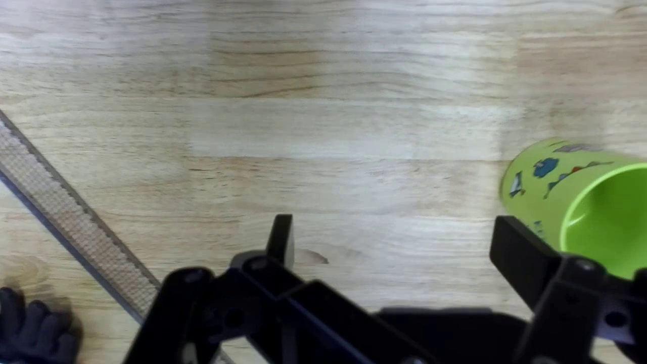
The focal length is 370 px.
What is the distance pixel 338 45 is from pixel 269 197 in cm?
14.3

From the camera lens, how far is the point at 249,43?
0.30 meters

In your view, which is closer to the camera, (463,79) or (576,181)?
(576,181)

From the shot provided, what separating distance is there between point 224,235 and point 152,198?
7.3cm

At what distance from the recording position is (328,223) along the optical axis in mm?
342

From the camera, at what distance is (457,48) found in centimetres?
29.4

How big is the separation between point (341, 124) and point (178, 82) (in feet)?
0.46

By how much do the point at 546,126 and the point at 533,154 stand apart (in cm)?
3.3

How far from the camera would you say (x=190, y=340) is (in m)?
0.09

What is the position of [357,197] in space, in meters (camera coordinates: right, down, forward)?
(0.029, 0.013, 0.333)

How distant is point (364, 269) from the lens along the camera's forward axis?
35.4 centimetres

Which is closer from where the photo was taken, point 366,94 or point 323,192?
point 366,94

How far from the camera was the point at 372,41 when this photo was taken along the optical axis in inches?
11.63

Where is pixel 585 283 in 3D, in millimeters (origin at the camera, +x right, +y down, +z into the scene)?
(74, 28, 105)

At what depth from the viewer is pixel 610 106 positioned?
30.1 centimetres

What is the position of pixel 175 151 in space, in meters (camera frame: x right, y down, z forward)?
(-0.133, -0.029, 0.329)

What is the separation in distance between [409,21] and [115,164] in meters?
0.28

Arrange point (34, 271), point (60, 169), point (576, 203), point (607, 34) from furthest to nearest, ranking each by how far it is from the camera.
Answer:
point (34, 271), point (60, 169), point (607, 34), point (576, 203)

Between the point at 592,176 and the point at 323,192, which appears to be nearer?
the point at 592,176

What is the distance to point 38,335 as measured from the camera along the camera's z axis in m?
0.37

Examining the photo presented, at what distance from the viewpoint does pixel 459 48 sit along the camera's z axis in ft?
0.96

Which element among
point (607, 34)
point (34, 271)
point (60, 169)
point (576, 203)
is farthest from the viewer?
point (34, 271)

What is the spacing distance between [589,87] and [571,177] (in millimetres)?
107
